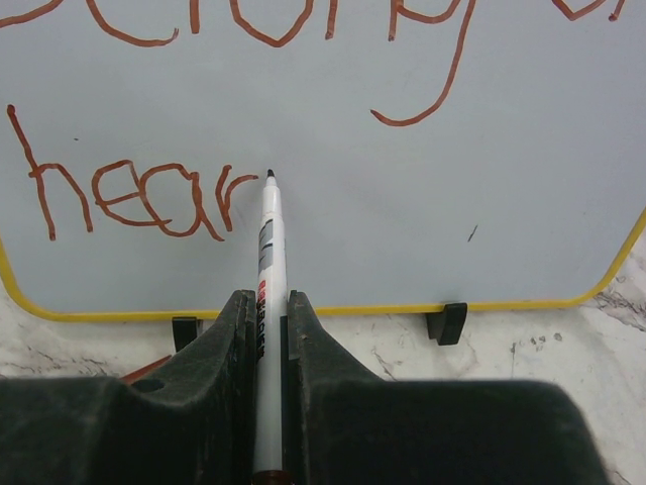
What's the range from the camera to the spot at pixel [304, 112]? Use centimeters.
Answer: ~19.2 cm
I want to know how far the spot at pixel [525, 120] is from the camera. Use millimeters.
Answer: ~211 mm
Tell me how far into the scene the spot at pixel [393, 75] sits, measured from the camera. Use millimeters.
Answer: ~189 mm
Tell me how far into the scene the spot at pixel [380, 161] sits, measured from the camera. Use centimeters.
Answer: ~21.1 cm
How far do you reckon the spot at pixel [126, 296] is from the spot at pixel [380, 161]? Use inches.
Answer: ~6.0 in
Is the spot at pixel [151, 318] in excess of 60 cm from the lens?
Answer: Nope
